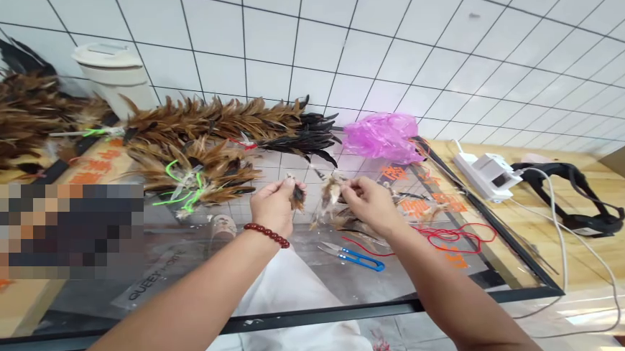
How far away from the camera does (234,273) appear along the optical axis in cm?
23.0

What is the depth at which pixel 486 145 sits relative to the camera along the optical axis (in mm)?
835

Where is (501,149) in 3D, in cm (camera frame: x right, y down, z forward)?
(70.2, -12.6, 84.8)

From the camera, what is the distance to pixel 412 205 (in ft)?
1.472

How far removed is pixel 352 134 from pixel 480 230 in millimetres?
388

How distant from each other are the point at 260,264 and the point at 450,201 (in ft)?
1.462

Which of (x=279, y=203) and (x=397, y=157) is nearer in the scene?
(x=279, y=203)

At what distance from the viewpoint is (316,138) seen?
0.512 metres

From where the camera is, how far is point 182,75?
1.845 feet

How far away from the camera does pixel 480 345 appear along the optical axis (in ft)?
0.687

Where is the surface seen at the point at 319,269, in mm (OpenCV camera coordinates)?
(36, 619, 1061)

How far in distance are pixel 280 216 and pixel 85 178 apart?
341 mm

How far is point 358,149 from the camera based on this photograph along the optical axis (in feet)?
1.880

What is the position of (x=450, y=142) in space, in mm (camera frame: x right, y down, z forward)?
(472, -144, 785)

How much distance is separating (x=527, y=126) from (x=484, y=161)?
386mm

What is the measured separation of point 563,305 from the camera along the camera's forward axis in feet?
3.664

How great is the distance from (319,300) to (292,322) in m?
0.169

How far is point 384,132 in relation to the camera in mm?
531

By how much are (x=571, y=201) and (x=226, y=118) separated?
0.932 m
